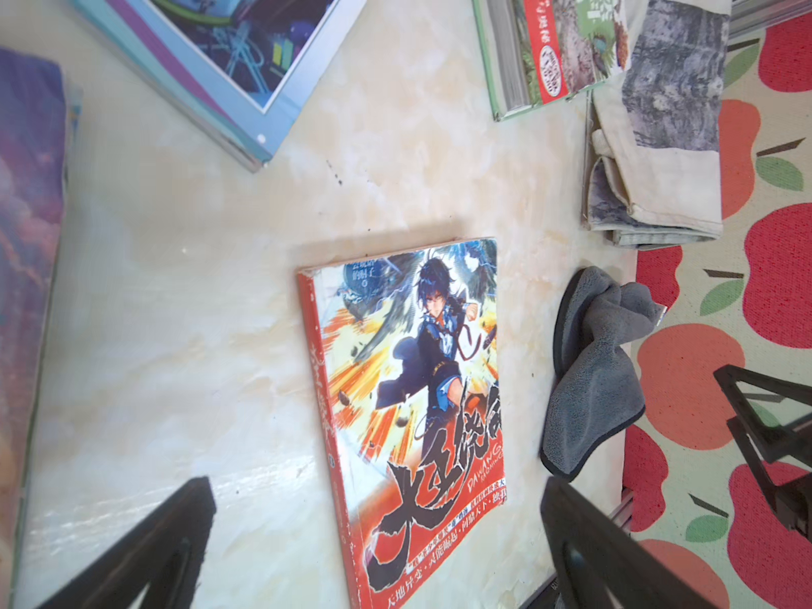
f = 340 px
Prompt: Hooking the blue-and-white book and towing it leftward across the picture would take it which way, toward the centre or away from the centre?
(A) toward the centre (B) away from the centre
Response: B

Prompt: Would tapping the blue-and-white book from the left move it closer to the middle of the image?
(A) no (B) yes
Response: B

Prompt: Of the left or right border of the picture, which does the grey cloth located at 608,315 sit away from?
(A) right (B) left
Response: B

